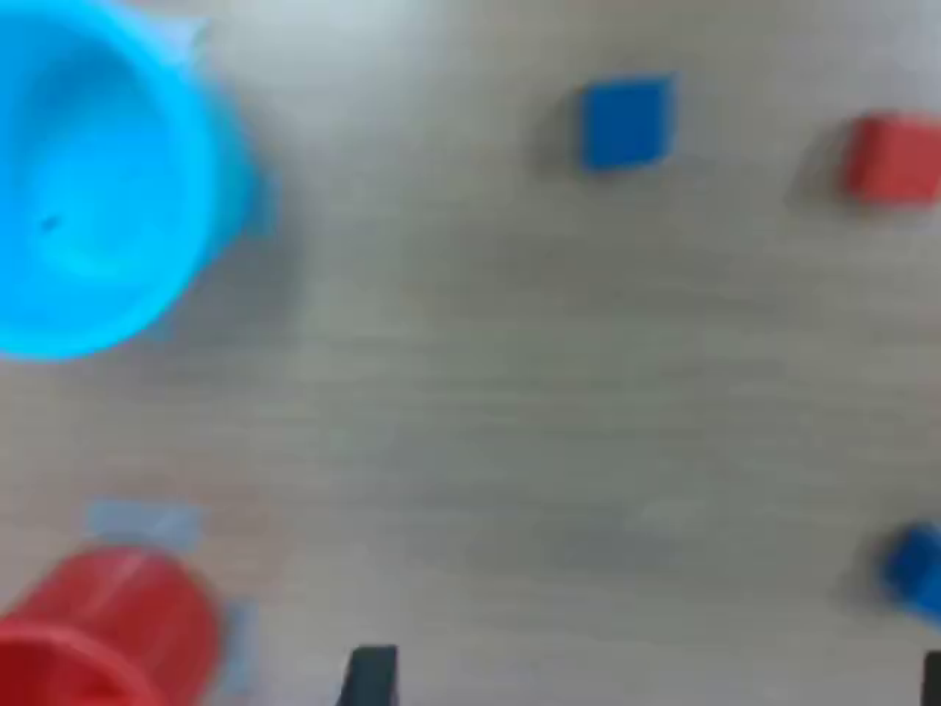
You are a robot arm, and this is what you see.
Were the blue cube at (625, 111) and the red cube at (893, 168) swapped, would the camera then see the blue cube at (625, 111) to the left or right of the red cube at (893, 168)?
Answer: right
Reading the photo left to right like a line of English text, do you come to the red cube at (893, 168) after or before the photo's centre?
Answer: after
